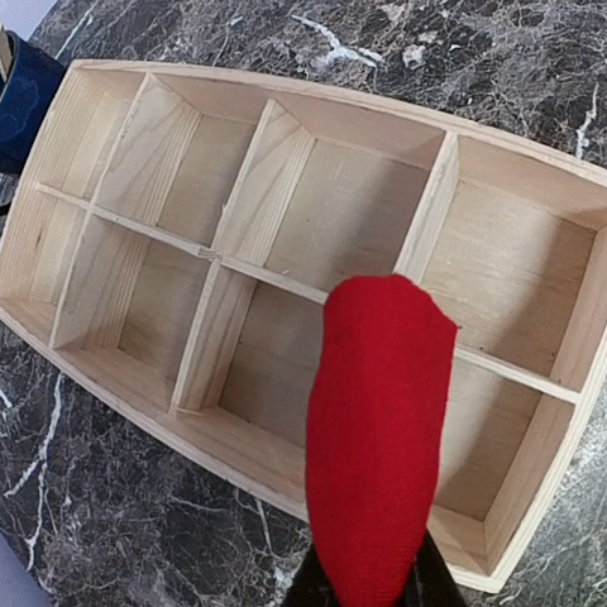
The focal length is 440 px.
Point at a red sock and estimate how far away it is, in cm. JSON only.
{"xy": [377, 407], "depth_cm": 7.7}
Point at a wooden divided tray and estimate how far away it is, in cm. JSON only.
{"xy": [194, 205], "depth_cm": 22.2}
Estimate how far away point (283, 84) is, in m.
0.159
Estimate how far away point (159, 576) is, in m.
0.059
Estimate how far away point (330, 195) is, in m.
0.206
